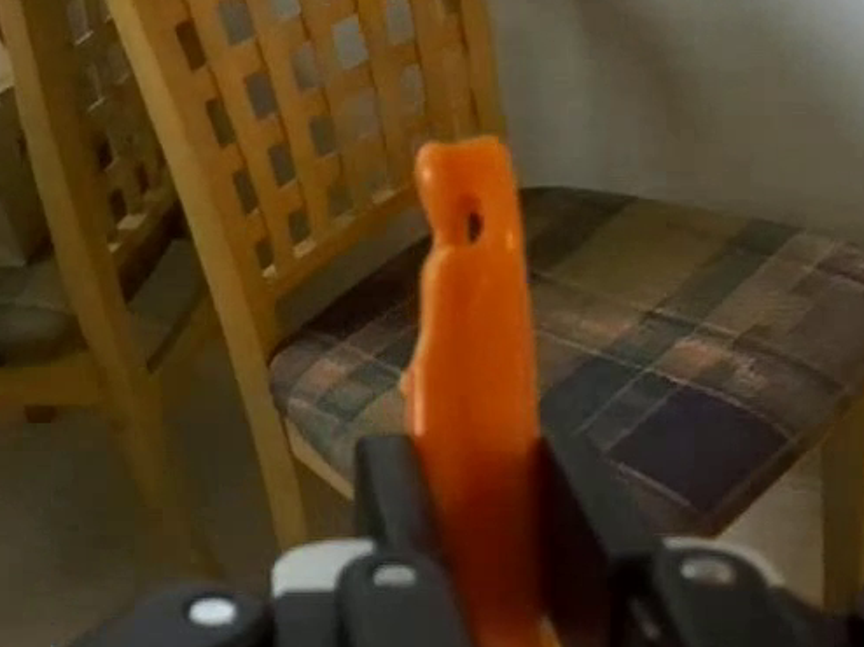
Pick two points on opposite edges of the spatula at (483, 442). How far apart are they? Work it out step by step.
True size ~ 1.5 cm
Edge pixels: (415, 447), (537, 439)
Size in the image = sqrt((537 - 415)**2 + (447 - 439)**2) = 122 px
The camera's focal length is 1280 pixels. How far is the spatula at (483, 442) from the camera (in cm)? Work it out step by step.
Depth = focal length * true size / size in the image = 1280 * 1.5 / 122 = 15.7 cm
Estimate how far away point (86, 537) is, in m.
1.661
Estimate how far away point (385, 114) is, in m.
1.228
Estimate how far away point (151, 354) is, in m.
1.350
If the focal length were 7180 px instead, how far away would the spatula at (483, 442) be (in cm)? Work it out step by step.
Depth = focal length * true size / size in the image = 7180 * 1.5 / 122 = 88.3 cm
